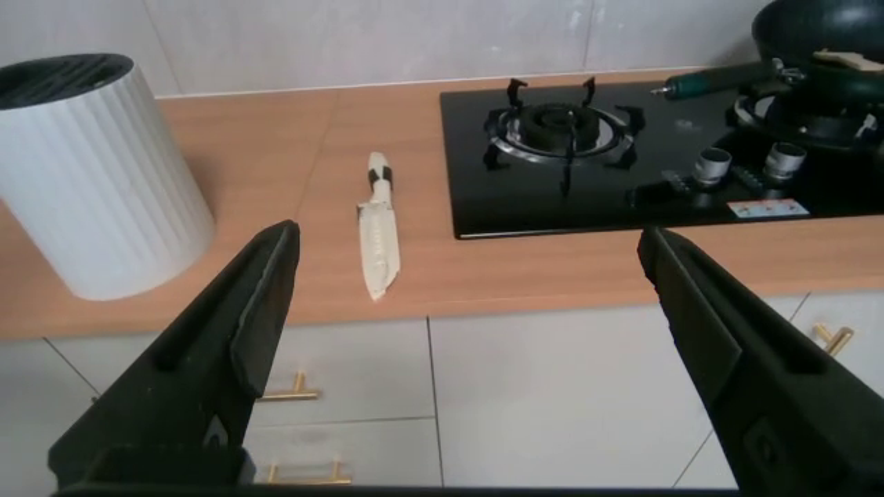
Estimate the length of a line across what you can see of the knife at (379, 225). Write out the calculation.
Physical span ≈ 3.9 cm
Edges: (360, 227), (396, 224)
Span in pixels = √((396 - 360)² + (227 - 224)²) = 36 px
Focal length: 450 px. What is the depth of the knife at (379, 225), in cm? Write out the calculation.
Distance from the camera = focal length · physical span / span in pixels = 450 · 3.9 / 36 = 48.8 cm
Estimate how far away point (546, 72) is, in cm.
84.6
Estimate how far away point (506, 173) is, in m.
0.578
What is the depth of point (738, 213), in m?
0.499
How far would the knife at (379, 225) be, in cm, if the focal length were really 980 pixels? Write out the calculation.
Distance from the camera = focal length · physical span / span in pixels = 980 · 3.9 / 36 = 106.2 cm
